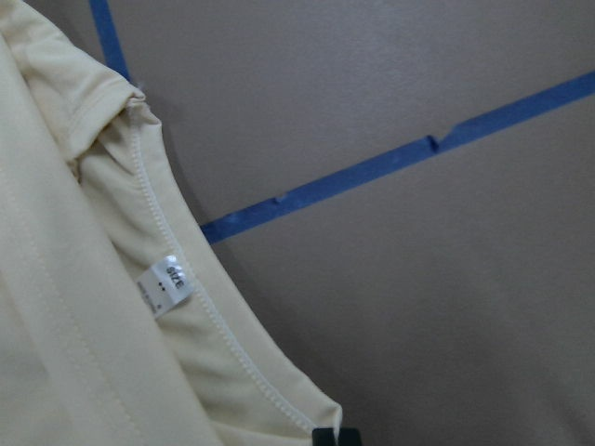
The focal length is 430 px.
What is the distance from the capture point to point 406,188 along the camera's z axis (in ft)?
0.664

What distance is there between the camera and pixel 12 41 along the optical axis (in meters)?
0.223

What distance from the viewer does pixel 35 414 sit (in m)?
0.186

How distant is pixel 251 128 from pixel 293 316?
9.6 centimetres

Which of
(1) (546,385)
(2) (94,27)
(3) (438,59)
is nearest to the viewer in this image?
(1) (546,385)

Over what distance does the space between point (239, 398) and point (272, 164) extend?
10.8cm

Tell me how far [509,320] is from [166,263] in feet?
0.504

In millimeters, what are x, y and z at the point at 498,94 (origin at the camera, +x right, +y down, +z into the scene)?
(96, -61, 205)

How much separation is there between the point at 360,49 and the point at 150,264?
14.7cm

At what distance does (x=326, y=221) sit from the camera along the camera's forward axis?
205 millimetres

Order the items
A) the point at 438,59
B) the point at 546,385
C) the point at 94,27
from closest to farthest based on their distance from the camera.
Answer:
the point at 546,385 < the point at 438,59 < the point at 94,27

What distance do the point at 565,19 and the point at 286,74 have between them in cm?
13.7

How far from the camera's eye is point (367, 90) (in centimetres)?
21.3

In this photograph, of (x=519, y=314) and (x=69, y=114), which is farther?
(x=69, y=114)

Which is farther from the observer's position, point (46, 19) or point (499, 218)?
point (46, 19)

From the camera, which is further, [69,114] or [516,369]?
[69,114]

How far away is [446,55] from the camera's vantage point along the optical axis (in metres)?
0.211

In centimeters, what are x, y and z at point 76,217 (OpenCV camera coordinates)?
(-10.0, -0.2, 19.3)

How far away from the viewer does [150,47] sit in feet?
0.755

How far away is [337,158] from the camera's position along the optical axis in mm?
209

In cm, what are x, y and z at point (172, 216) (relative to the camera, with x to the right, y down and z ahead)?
(-5.8, -0.2, 19.9)

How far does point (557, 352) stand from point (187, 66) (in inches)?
8.77

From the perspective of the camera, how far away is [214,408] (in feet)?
0.605
